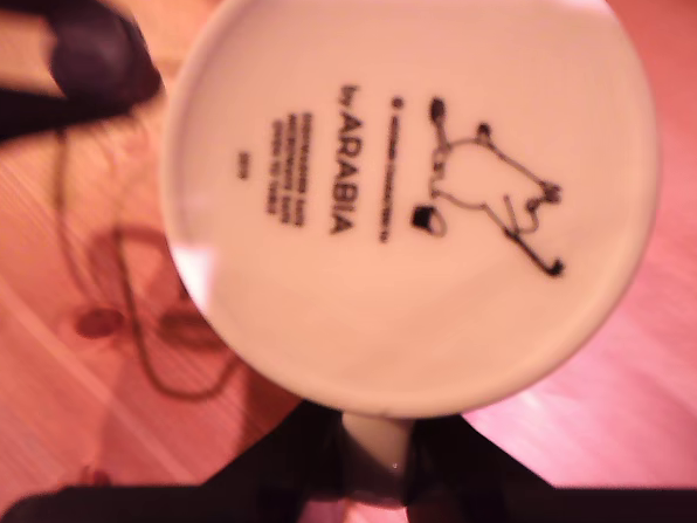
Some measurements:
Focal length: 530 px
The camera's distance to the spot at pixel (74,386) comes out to 287 millimeters.
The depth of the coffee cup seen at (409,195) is 76 millimeters.
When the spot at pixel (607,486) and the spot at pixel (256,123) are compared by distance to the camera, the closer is the spot at pixel (256,123).
